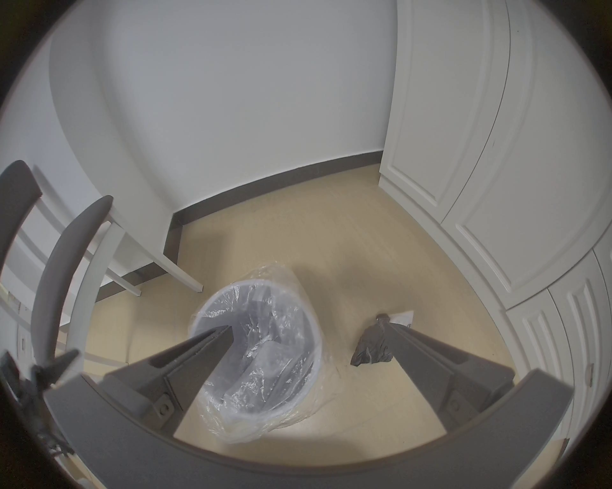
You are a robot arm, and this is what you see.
Tell me the distance from the viewpoint to the spot at pixel x=219, y=146.
A. 122cm
B. 58cm
-> B
Quick one: the spot at pixel x=238, y=339 or the spot at pixel x=355, y=264, which is farther out from the camera?
A. the spot at pixel x=355, y=264
B. the spot at pixel x=238, y=339
-> A
How far from the camera would you say the spot at pixel x=406, y=255 is?
A. 56cm
B. 109cm
C. 211cm
D. 29cm
-> A
What's the range from the camera to the spot at pixel x=322, y=227?
A. 99cm
B. 46cm
C. 68cm
D. 144cm
-> C
Is the spot at pixel x=418, y=245 more distant from the camera than 30cm?
A. Yes
B. No
-> A
The spot at pixel x=406, y=255 from the spot at pixel x=418, y=245, distance?
A. 8cm
B. 15cm
-> A
how far is it the spot at pixel x=219, y=146 to the spot at pixel x=337, y=242
A. 123cm
B. 63cm
-> B
